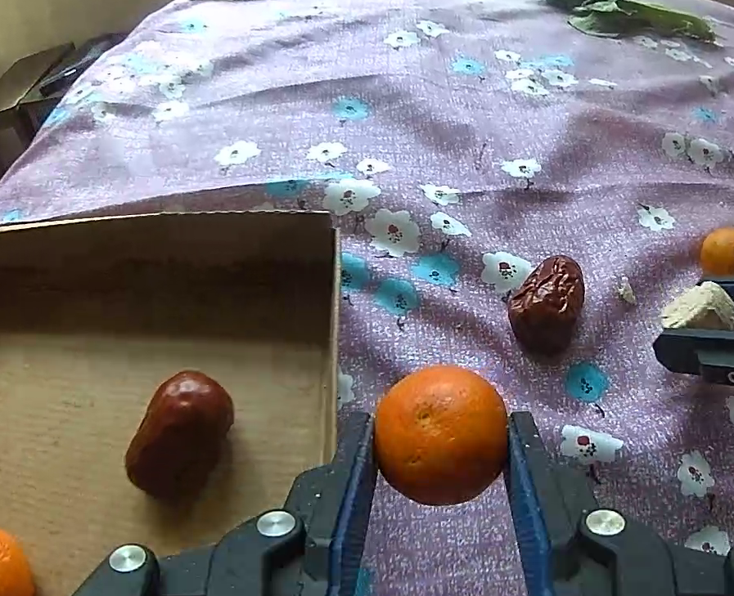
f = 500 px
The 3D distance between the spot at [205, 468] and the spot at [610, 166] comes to 10.4 inches.
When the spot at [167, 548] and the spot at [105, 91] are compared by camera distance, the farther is the spot at [105, 91].
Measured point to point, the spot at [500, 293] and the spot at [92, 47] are 56.6 inches apart.
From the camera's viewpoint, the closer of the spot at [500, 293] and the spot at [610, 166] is the spot at [500, 293].
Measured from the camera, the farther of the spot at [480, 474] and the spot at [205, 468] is the spot at [205, 468].
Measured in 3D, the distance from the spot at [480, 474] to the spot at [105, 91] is 15.1 inches.
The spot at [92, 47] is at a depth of 44.8 inches.
